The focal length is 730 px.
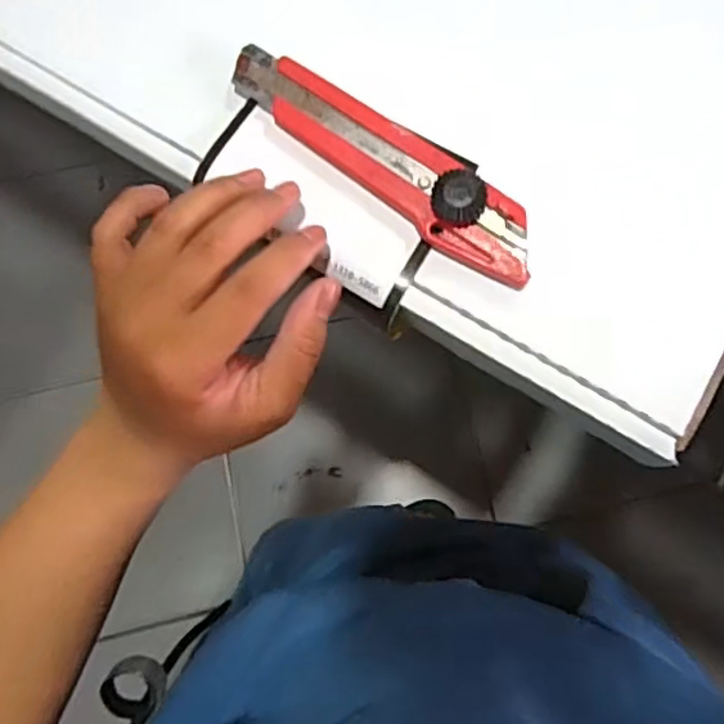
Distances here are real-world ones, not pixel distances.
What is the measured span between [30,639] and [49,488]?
5.2 centimetres

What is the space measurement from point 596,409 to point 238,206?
15.5 centimetres

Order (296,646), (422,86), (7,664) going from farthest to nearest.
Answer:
1. (422,86)
2. (296,646)
3. (7,664)

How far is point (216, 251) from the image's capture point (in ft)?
0.842

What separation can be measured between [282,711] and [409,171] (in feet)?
0.672

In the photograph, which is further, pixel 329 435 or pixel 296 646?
pixel 329 435

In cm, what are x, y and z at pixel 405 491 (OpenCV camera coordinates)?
(7.6, 21.1, 128.9)

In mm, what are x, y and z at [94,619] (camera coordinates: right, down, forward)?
(-103, 97, 308)

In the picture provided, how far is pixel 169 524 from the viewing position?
1.239m

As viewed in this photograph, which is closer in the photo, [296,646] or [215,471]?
[296,646]

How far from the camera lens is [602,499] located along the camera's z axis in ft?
4.078

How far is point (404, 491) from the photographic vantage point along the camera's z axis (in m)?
1.289

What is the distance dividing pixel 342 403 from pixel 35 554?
1.041m

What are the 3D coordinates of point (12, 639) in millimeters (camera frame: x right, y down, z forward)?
(-123, 96, 284)

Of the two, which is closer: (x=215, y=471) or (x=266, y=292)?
(x=266, y=292)

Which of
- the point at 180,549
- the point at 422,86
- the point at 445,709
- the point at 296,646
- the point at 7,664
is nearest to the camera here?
the point at 445,709

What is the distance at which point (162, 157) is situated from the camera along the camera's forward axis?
0.308 meters

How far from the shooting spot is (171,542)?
4.060ft

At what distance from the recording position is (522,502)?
48.90 inches

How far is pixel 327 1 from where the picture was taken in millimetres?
444

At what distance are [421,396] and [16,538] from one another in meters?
0.984

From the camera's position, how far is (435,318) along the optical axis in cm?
29.1

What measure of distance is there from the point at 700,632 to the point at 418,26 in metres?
1.102
